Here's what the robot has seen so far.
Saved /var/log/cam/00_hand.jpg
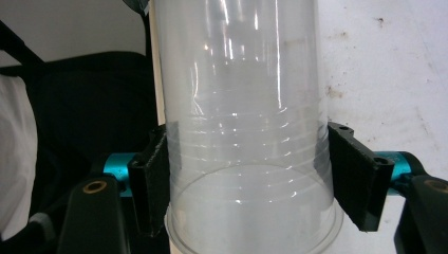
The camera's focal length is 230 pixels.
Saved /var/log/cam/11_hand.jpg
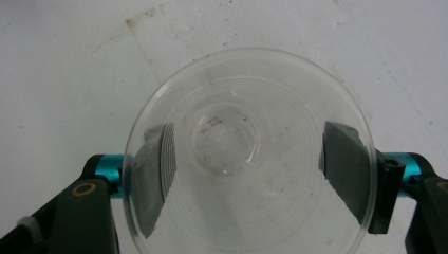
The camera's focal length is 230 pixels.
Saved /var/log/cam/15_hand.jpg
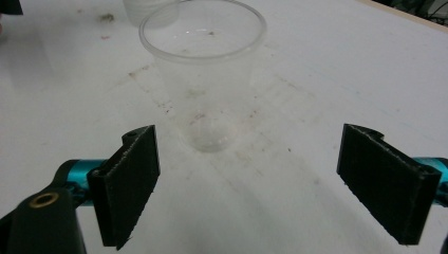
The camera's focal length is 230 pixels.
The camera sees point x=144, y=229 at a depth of 14.8 cm.
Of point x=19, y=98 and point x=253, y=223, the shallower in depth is point x=253, y=223.
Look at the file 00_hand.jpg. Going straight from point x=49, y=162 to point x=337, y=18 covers 47.6 cm.
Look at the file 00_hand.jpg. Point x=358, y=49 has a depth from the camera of 26.1 cm.
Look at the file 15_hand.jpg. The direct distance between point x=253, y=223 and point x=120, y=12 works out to 34.1 cm.
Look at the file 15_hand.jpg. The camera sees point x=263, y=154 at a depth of 18.4 cm.
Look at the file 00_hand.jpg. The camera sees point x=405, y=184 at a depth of 6.9 cm.
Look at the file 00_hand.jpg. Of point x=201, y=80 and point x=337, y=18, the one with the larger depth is point x=337, y=18.
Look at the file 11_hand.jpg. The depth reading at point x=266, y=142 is 15.9 cm.
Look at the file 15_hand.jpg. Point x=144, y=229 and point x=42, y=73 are 21.3 cm apart.
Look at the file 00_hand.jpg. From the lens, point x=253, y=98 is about 6.8 cm away.
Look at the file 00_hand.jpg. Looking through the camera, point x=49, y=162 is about 37.9 cm away.
